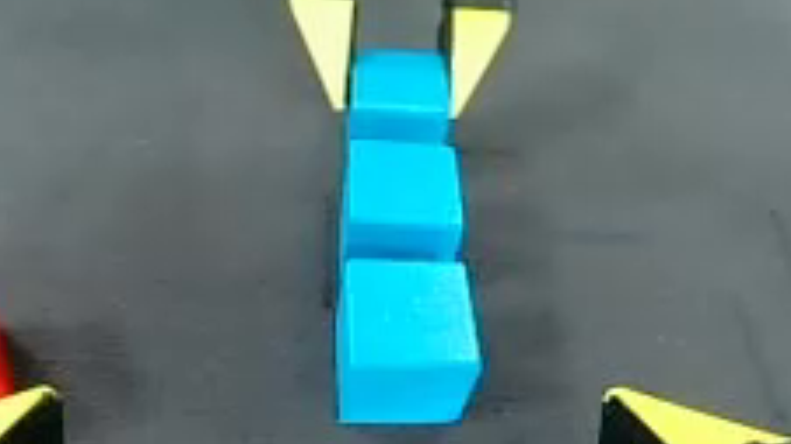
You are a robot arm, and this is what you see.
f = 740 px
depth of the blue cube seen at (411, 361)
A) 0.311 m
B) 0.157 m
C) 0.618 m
B)
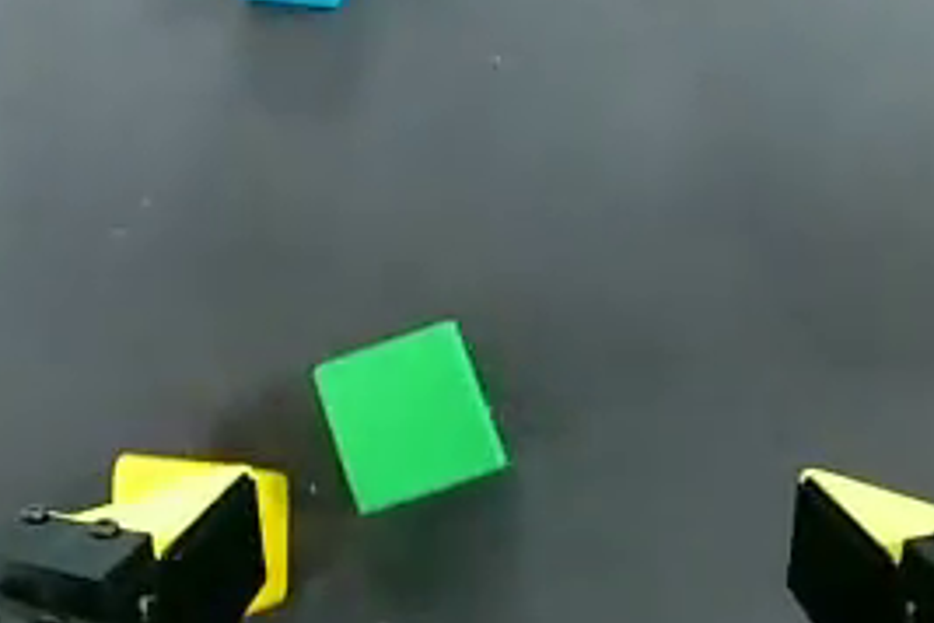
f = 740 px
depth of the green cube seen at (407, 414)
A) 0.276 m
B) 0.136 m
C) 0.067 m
B)
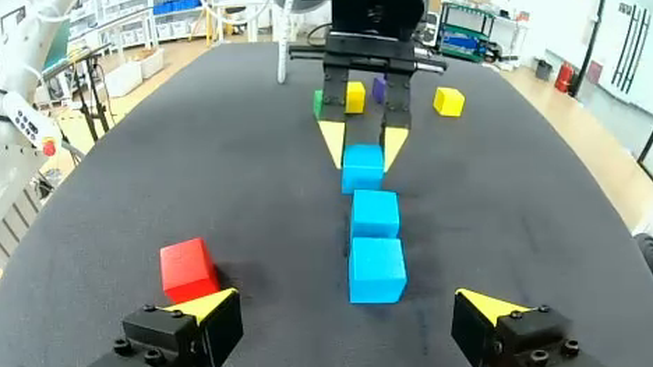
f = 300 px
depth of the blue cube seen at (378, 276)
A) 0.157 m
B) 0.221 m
A)
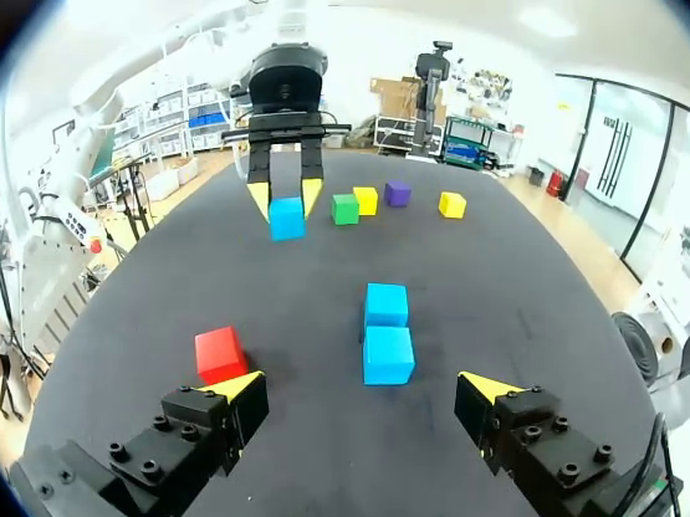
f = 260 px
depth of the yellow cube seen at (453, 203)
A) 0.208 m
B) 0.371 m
B)
